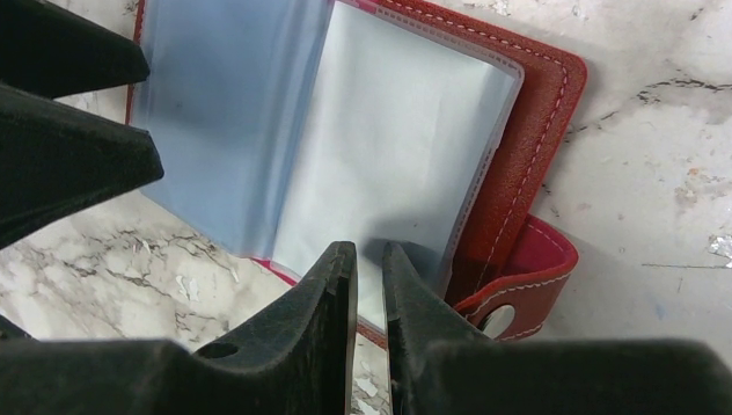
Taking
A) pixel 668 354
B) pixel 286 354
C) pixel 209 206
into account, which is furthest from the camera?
pixel 209 206

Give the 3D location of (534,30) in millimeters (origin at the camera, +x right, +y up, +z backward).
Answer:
(41, 43, -119)

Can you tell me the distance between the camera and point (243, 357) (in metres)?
0.071

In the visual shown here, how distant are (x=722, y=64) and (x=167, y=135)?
169 mm

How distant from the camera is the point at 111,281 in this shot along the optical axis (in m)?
0.252

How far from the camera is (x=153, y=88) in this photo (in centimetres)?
18.2

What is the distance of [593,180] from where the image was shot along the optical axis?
0.394ft

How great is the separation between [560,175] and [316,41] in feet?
0.255

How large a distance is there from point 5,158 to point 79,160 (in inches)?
0.57

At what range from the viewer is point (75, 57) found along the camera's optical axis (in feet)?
0.541

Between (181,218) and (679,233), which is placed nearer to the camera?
(679,233)

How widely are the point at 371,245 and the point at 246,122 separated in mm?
57

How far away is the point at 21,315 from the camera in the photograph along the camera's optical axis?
320 mm

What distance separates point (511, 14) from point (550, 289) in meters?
0.069

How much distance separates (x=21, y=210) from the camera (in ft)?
0.409

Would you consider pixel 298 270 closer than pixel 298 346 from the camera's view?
No

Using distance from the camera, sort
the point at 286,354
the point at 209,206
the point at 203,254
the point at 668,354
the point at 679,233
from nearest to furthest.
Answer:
the point at 668,354 → the point at 286,354 → the point at 679,233 → the point at 209,206 → the point at 203,254

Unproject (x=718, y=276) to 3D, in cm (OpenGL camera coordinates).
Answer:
(8.0, -1.6, -11.1)

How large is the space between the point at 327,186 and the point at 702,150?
9.9 cm

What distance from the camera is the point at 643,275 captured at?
0.391ft

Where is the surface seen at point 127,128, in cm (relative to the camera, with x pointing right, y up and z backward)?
(-6.2, 2.1, -13.3)

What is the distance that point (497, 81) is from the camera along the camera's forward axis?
0.391 feet
